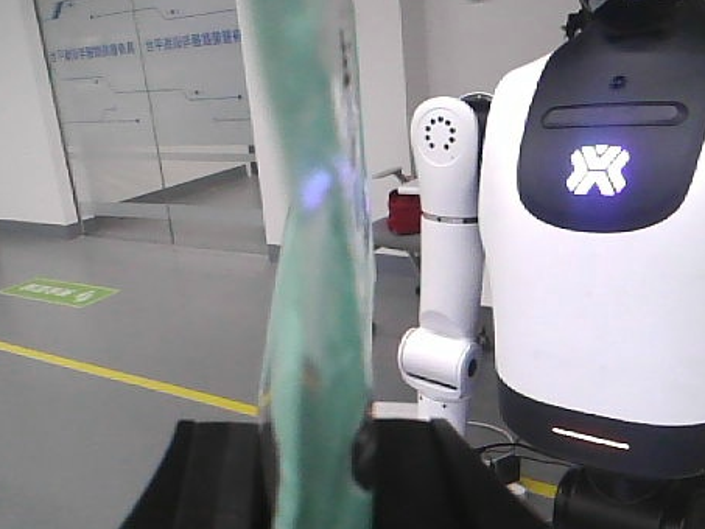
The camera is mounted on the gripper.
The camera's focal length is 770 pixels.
In this image, the depth of point (231, 378) is roughly 9.8 ft.
In this image, the depth of point (184, 297) is roughly 13.1 ft.
In this image, the depth of point (674, 430) is roughly 2.5 ft.
In this image, the depth of point (442, 371) is roughly 3.3 ft.
